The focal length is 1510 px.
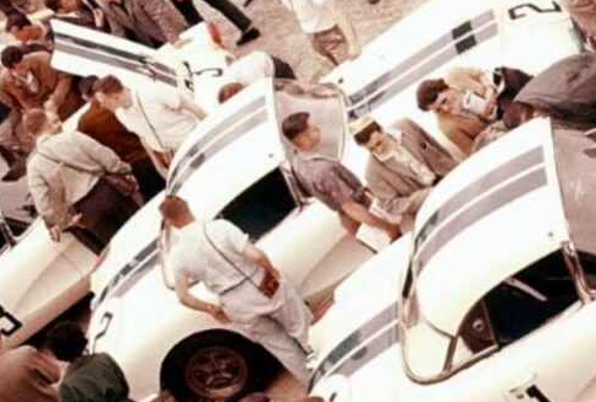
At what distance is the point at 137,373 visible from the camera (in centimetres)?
1005

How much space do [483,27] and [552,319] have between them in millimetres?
3111

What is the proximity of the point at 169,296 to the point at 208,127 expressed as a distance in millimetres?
1352

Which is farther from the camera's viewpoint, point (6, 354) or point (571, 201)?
point (6, 354)

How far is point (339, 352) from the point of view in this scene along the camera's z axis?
8874 mm

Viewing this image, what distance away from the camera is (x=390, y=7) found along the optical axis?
1302 cm

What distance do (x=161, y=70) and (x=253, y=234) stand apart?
2297 mm

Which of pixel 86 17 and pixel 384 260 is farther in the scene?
pixel 86 17

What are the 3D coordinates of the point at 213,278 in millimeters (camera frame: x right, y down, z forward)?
(-510, 470, 9191)

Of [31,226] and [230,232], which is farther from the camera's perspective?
[31,226]

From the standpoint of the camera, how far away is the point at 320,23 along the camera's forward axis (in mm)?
11632

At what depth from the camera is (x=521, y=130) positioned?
8573 millimetres

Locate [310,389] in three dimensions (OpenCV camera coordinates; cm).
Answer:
(8, 112, 904)

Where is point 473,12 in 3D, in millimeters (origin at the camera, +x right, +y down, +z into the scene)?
(1221, -1312, 10424)

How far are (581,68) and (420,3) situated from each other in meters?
3.66

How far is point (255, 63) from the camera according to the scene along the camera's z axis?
11523 millimetres

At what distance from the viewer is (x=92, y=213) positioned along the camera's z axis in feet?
37.6

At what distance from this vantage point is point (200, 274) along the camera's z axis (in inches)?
363

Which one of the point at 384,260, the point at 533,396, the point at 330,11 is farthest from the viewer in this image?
the point at 330,11

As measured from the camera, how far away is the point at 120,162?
11.5m

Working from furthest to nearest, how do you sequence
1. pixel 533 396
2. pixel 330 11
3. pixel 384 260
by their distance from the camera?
pixel 330 11 → pixel 384 260 → pixel 533 396

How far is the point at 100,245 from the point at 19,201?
78 cm

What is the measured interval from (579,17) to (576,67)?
92 cm
